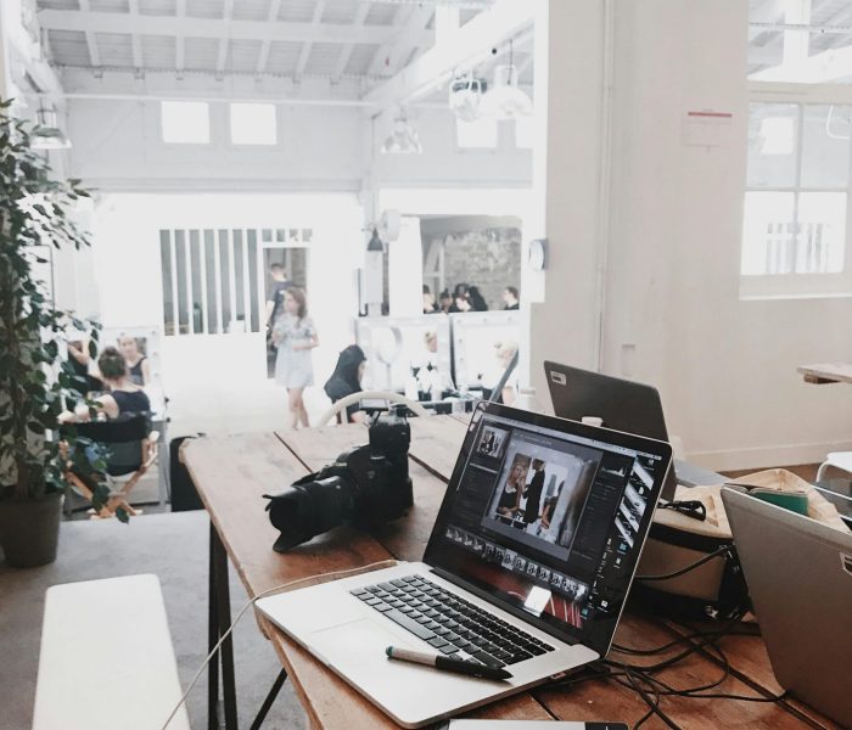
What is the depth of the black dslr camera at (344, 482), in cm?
170.2
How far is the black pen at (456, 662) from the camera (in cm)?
110.8
